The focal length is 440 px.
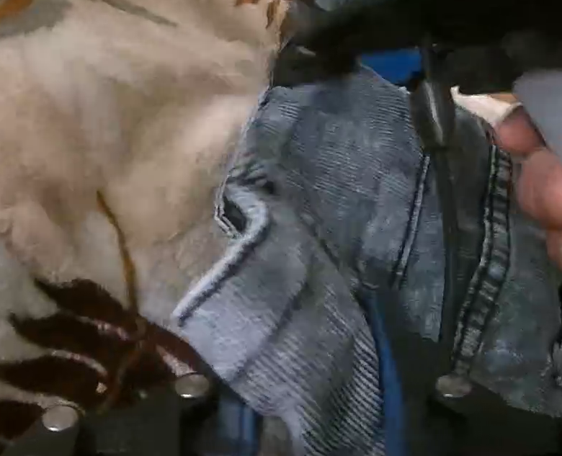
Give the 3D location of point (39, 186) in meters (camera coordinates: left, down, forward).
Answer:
(0.065, -0.010, 0.105)

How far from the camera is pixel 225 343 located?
90 mm

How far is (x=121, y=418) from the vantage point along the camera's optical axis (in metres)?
0.077

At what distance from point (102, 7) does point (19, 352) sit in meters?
0.141

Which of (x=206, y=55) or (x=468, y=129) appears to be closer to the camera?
(x=468, y=129)

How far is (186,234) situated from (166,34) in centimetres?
9.2

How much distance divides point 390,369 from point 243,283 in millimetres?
37

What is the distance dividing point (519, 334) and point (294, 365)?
8.4 cm

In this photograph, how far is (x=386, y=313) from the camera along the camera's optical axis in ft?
0.343

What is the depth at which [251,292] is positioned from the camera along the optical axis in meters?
0.093

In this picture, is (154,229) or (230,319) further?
(154,229)

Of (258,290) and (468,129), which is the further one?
(468,129)

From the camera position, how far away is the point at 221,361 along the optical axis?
8.8 cm

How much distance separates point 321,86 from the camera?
0.457 ft

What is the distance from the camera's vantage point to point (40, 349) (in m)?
0.095

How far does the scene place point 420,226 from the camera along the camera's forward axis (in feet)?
0.418

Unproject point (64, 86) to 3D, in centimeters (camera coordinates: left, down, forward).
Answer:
(6.9, -4.2, 12.2)

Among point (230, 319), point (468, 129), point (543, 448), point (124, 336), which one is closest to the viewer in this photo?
point (543, 448)

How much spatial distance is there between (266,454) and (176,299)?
0.052m

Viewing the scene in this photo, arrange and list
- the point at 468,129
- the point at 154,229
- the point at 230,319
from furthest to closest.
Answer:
1. the point at 468,129
2. the point at 154,229
3. the point at 230,319

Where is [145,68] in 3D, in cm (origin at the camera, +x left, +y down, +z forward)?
(5.3, -6.0, 15.6)

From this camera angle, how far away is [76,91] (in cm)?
12.6

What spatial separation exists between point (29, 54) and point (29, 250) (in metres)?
0.066
